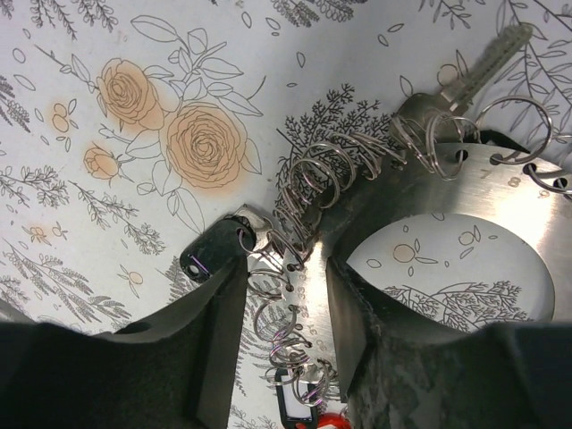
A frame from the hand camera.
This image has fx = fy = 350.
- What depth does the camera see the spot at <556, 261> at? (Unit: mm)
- Approximately 137 mm.
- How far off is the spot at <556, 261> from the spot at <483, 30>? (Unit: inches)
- ~3.6 in
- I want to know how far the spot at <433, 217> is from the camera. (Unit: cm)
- Somewhere near 14.2 cm.
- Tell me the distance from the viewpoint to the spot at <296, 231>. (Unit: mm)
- I'd say 157 mm.
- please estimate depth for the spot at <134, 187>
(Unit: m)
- Estimated at 0.170 m.
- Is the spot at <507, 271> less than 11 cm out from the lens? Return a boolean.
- false
